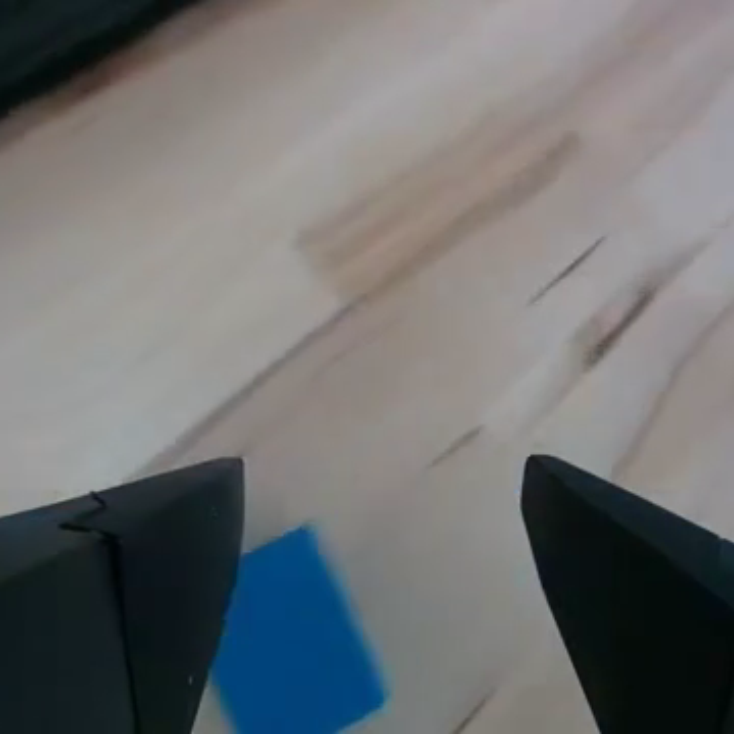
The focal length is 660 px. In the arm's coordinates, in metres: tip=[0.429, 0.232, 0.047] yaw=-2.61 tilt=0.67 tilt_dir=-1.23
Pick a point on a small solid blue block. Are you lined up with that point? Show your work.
Small solid blue block: pixel (298, 682)
Spot straight below the gripper: (337, 516)
Gap right in the image ≈ -0.011 m
Gap up in the image ≈ -0.034 m
Image right, in the arm's axes = (cos(yaw), sin(yaw)) = (cos(-2.61), sin(-2.61)) = (-0.862, -0.507)
Image up, in the arm's axes = (-sin(yaw), cos(yaw)) = (0.507, -0.862)
Move = gap right · image right + gap up · image up = -0.011 · (-0.862, -0.507) + (-0.034) · (0.507, -0.862) = (-0.008, 0.035) m
Target = tip + move = (0.429, 0.232) + (-0.008, 0.035) = (0.421, 0.267) m
Distance to move = √((-0.008)² + 0.035²) = 0.036 m
Lined up (within 0.02 m)? 0.036 ≥ 0.02, so no
